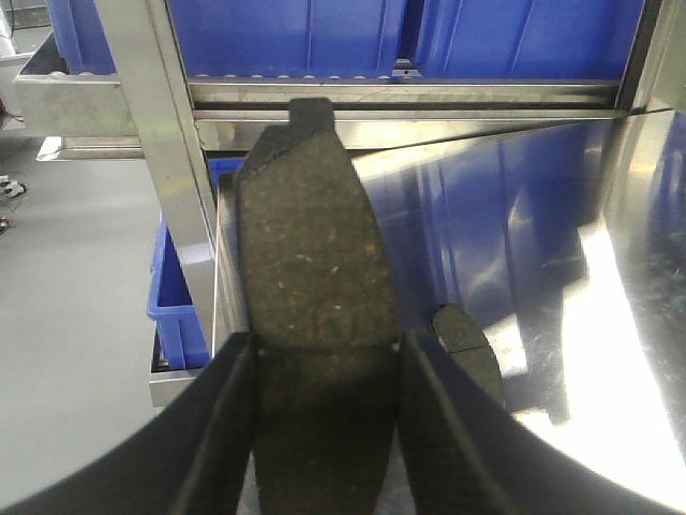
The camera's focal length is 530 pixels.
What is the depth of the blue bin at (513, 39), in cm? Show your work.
Physical size ≈ 29.4 cm
Edges: (405, 39), (632, 39)
Size in the image = 632 - 405 = 227 px
Distance from the camera = focal length × physical size / size in the image = 530 × 29.4 / 227 = 68.6 cm
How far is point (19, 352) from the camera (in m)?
1.495
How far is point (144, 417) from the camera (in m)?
1.313
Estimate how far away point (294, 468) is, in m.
0.115
